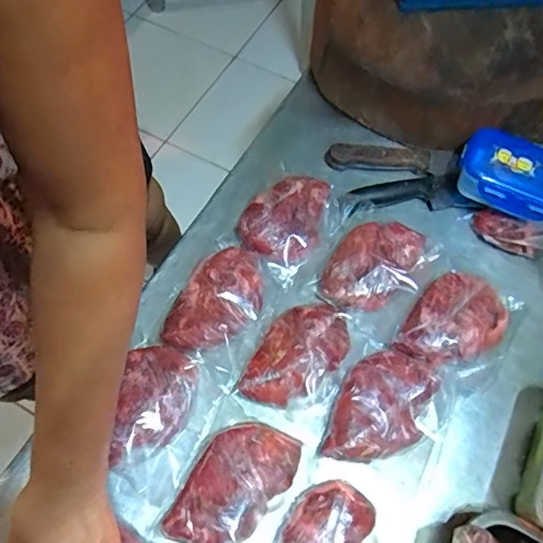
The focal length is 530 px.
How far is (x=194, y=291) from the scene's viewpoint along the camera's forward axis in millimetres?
579

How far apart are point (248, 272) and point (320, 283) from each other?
8.4 cm

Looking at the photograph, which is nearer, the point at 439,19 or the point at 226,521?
the point at 226,521

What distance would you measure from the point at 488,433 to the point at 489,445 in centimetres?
1.2

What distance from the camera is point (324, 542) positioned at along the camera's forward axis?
18.58 inches

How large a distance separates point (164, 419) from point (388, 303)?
27.1 centimetres

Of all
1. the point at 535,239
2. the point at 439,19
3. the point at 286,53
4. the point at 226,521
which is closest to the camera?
the point at 226,521

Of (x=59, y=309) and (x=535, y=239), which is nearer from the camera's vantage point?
(x=59, y=309)

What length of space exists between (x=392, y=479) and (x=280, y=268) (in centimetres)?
25.3

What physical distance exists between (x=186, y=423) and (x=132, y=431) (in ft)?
0.177

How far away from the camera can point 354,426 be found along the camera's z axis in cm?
51.8

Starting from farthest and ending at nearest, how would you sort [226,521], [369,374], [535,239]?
1. [535,239]
2. [369,374]
3. [226,521]

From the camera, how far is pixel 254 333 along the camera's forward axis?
57.3cm

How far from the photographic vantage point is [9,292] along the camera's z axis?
1.619 ft

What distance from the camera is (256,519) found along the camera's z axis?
0.489m

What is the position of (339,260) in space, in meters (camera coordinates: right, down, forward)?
(0.077, -0.012, 0.597)

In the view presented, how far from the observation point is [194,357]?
0.565m

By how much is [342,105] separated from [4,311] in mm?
471

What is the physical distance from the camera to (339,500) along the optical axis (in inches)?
19.23

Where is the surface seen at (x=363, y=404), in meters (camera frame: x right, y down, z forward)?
(0.092, 0.132, 0.525)

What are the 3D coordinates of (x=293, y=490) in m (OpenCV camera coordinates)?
(0.022, 0.214, 0.516)

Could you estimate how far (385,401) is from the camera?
0.531 metres

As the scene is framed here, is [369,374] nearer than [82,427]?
No
